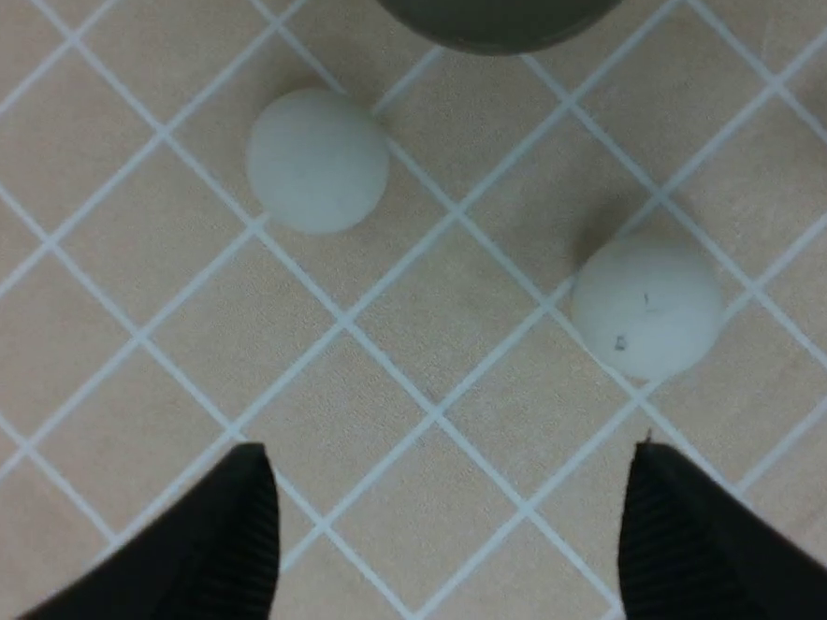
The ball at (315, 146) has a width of 4.0cm.
